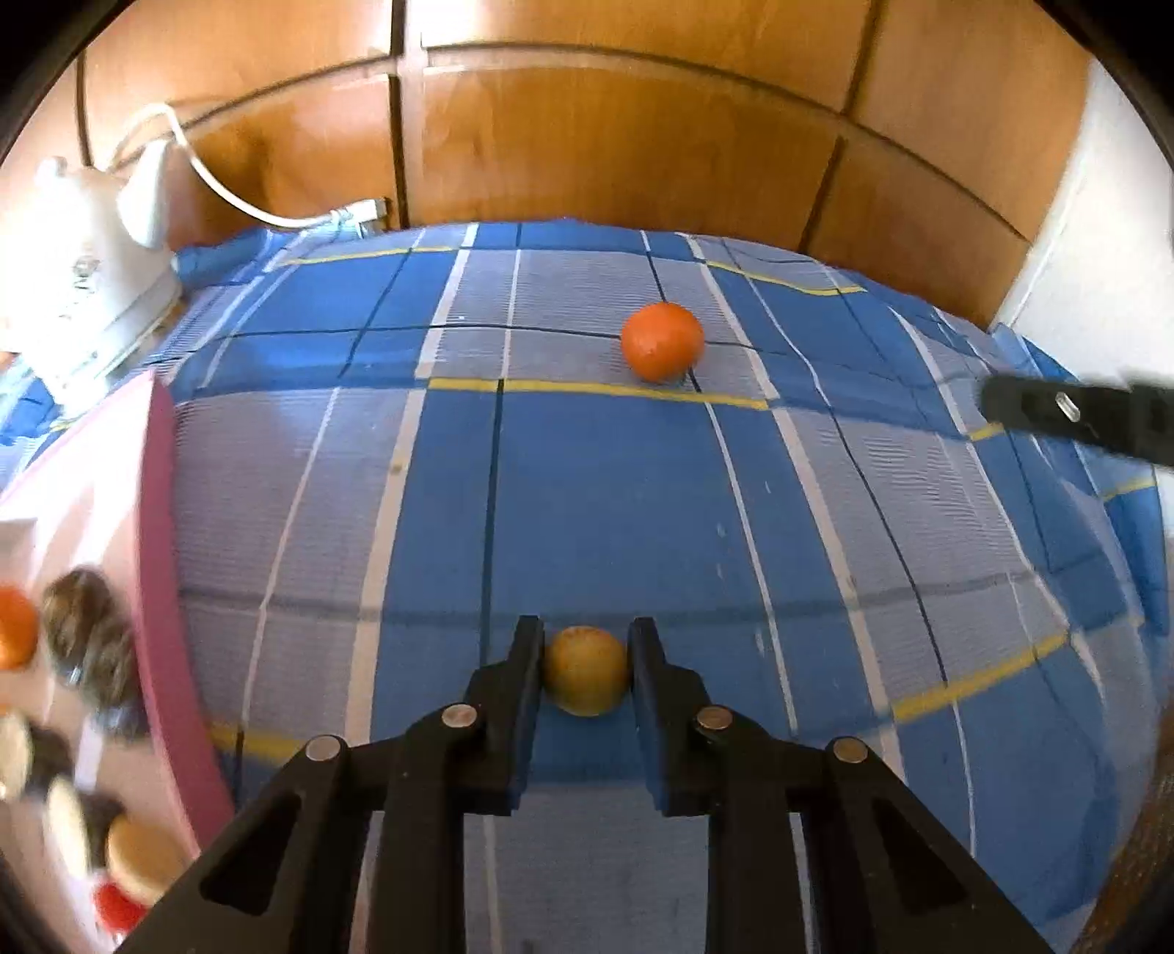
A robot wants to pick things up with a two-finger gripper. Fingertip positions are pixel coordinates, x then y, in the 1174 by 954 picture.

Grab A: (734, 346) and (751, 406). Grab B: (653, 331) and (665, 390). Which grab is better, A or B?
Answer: B

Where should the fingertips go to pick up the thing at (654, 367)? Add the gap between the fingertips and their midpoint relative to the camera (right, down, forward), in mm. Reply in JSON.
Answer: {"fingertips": [[594, 341], [721, 373]], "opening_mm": 62, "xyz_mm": [35, -73, 202]}

